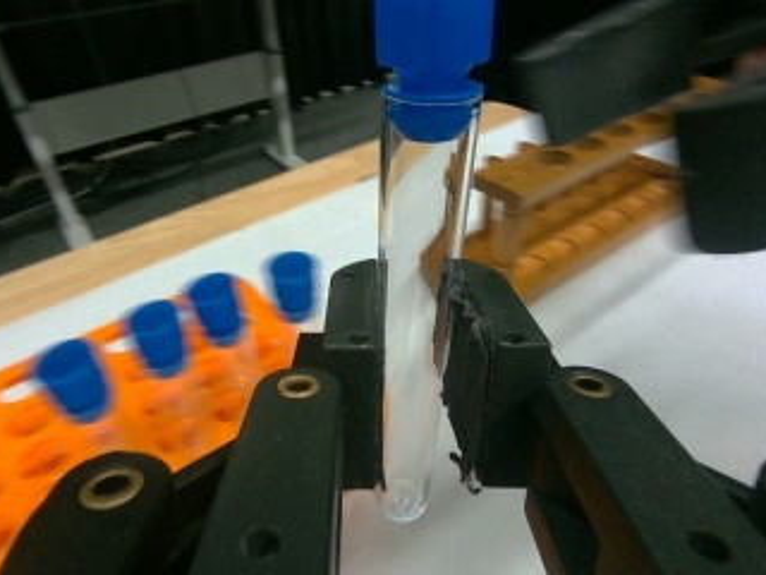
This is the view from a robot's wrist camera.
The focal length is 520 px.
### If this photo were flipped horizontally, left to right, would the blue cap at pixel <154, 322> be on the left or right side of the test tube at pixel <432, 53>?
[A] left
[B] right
[B] right

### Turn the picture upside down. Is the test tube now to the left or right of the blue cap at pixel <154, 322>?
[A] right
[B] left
[B] left

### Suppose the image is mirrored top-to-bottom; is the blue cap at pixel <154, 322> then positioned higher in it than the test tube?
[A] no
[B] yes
[B] yes

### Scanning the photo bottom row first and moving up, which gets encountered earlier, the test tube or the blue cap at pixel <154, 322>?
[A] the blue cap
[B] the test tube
[A] the blue cap

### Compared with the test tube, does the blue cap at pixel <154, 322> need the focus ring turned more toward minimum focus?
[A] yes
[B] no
[B] no

